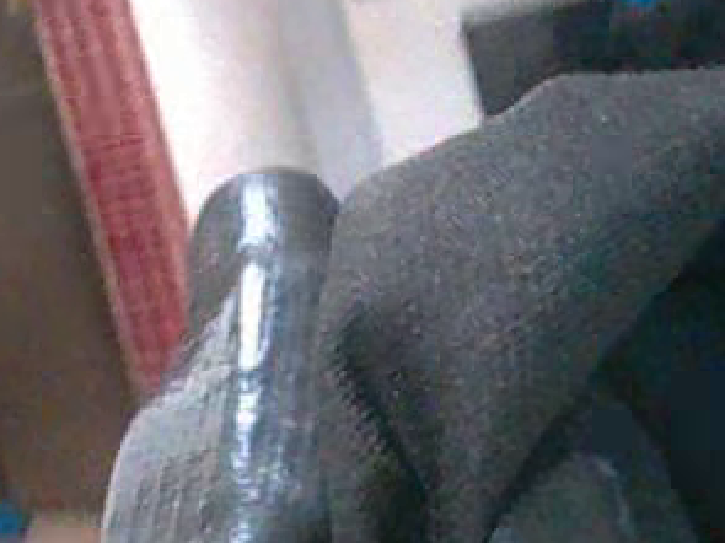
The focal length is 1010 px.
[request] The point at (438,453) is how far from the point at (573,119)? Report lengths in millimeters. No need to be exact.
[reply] 26
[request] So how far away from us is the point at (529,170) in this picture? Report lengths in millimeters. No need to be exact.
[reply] 68
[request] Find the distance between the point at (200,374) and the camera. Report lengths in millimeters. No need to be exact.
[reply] 69
